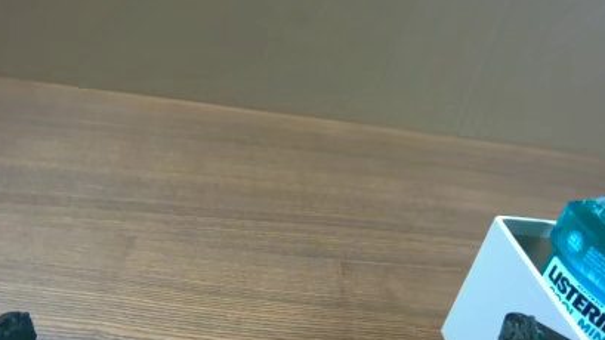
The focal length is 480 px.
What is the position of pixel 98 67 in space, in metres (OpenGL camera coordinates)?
(-0.252, 0.127, -0.574)

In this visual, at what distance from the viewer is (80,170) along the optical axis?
429mm

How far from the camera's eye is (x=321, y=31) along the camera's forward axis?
1.866 ft

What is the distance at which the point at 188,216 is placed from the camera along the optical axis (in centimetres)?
40.2

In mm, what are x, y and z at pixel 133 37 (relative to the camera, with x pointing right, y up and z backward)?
(-201, 158, -558)

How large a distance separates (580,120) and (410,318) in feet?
1.475

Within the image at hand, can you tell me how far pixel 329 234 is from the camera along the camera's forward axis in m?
0.417

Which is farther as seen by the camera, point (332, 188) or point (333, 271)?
point (332, 188)

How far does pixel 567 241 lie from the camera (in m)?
0.260

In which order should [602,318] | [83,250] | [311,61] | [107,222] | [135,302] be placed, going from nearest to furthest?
1. [602,318]
2. [135,302]
3. [83,250]
4. [107,222]
5. [311,61]

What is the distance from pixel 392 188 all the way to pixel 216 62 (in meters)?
0.260

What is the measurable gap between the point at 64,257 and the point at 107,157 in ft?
0.482

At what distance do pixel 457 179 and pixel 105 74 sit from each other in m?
0.438

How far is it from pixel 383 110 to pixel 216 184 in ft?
0.884

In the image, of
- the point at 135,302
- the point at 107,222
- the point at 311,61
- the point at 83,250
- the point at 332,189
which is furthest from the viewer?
the point at 311,61

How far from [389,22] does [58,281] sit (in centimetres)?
44.3

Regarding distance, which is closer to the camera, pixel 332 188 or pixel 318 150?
pixel 332 188

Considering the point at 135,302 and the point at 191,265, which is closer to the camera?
the point at 135,302

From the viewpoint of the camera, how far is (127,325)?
294 millimetres

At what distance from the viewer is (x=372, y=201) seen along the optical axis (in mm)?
475

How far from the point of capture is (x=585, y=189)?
585mm

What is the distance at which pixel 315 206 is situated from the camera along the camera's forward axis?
0.452 m

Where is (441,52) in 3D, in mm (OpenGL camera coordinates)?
(166, 142, -590)
